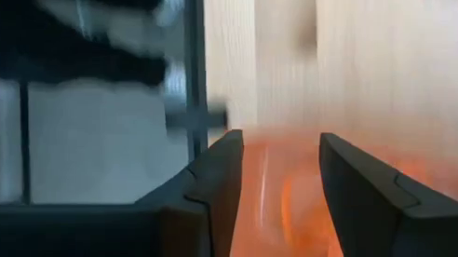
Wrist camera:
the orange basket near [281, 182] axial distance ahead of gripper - 90 millimetres
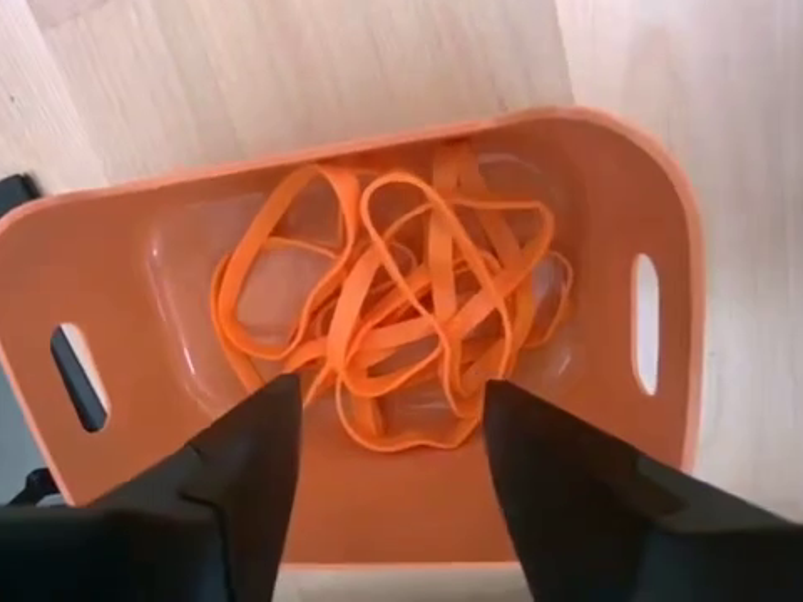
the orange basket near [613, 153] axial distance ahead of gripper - 9 millimetres
